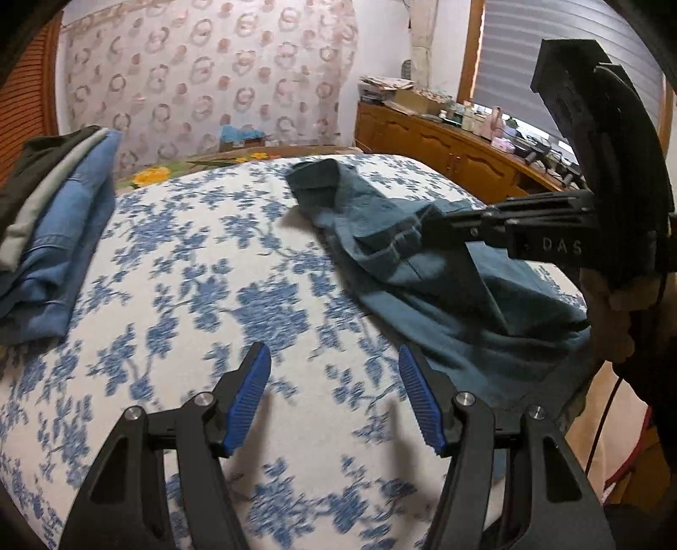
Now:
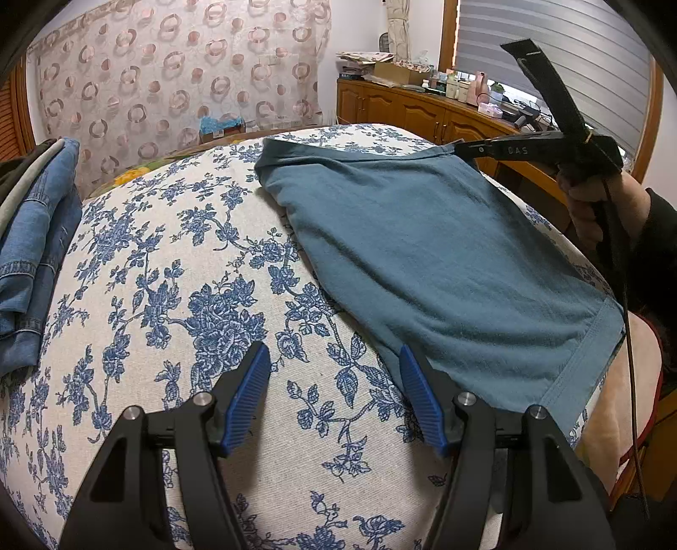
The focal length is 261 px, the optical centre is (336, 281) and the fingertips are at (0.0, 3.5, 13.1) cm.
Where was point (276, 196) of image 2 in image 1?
[313, 216]
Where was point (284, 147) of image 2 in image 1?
[321, 173]
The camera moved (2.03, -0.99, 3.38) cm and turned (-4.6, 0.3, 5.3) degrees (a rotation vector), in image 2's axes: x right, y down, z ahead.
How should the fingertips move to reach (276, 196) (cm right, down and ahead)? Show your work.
Match in image 1: (313, 216)
Lens distortion: too large to triangulate
Estimated depth: about 19.5 cm
Right of the camera: about -4.8 cm
Down from the camera: about -6.7 cm
From the fingertips = (right, down, depth) - fingertips = (-4.8, -6.7, 19.5) - (0.0, 3.5, 13.1) = (-4.8, -10.2, 6.4) cm
Between the fingers? no
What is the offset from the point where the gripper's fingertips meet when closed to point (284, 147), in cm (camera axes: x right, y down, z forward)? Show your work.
Match in image 1: (321, 173)
Lens distortion: too large to triangulate
Estimated depth: about 20.6 cm
Right of the camera: about -4.6 cm
Down from the camera: about -11.8 cm
From the fingertips = (right, down, depth) - fingertips = (-4.6, -11.8, 20.6) - (0.0, 3.5, 13.1) = (-4.6, -15.3, 7.5) cm
Between the fingers? no
